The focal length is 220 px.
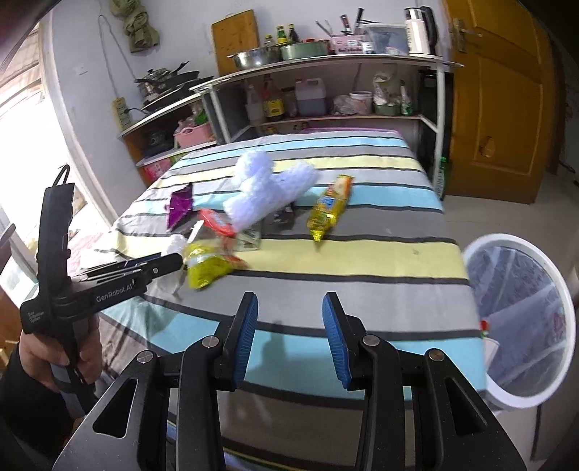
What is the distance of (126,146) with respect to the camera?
103.1 centimetres

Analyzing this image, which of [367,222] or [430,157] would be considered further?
[430,157]

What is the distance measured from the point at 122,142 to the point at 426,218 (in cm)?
154.0

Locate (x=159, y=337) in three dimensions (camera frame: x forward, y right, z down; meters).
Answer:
(0.169, -0.119, 0.087)

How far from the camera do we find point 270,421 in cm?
11.0

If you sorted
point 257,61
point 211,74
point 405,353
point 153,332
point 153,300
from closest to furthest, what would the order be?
point 405,353
point 153,332
point 153,300
point 257,61
point 211,74

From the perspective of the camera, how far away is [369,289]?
17.1 centimetres

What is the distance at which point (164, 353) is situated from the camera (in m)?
0.15

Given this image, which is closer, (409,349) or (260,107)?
(409,349)

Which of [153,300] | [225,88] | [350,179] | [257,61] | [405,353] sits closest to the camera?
[405,353]

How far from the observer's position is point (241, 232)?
233 mm

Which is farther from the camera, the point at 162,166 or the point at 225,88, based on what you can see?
the point at 162,166

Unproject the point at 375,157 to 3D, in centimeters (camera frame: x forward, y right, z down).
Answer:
(33.6, 14.7, -14.5)

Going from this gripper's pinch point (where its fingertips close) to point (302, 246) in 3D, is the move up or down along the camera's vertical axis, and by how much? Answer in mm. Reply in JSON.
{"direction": "up", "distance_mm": 33}

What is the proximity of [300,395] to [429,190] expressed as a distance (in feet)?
0.92

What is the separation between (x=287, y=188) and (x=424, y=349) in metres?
0.19

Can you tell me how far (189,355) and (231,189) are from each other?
12.17 inches

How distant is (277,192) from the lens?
0.22 m

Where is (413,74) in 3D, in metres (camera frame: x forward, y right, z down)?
(0.813, 0.692, -0.930)

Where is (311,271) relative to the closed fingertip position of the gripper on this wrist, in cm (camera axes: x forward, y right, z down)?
(6.7, 2.0, -1.1)

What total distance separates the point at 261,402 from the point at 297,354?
0.142ft

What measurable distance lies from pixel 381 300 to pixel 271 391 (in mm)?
106

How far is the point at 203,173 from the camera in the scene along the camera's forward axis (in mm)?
430

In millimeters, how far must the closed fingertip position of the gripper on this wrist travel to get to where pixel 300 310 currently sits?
46

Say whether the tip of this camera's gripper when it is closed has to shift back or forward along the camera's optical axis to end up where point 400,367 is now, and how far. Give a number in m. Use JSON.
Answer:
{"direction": "back", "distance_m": 0.068}

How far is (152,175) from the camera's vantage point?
1226mm

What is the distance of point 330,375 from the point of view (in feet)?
0.42
